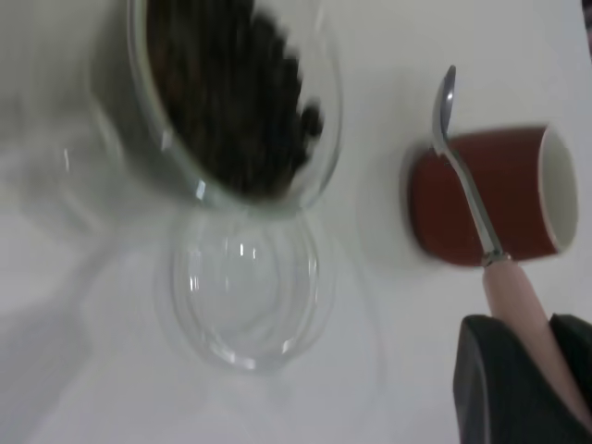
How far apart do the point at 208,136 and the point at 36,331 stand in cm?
9.6

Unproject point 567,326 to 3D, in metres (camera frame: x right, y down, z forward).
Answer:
(0.054, 0.020, 0.117)

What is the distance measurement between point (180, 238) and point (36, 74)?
0.085 meters

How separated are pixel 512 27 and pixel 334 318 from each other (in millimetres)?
426

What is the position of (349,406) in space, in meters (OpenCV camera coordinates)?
(0.027, 0.103, 0.329)

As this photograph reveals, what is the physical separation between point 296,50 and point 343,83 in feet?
0.146

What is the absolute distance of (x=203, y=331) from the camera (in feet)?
0.832

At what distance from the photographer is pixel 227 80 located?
18.1cm

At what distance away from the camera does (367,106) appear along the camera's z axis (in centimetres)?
37.1

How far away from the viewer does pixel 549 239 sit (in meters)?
0.344

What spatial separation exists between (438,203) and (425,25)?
0.158 metres

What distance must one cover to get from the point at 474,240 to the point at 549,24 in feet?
1.513

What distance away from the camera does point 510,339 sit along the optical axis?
11.0 centimetres

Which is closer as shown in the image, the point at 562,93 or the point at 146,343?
the point at 146,343

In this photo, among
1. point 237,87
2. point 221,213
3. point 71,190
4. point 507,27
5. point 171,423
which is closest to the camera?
point 237,87

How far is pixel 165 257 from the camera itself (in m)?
0.242

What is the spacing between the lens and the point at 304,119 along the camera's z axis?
20.6cm

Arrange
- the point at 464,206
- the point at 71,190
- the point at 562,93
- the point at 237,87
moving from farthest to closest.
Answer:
the point at 562,93, the point at 464,206, the point at 71,190, the point at 237,87

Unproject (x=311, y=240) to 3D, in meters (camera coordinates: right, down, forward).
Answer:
(0.005, 0.006, 0.315)

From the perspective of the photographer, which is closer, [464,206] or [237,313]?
[237,313]

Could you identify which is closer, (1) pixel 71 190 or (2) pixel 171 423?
(1) pixel 71 190

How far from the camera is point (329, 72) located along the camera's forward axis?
34.4 centimetres

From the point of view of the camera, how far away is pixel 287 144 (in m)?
0.195
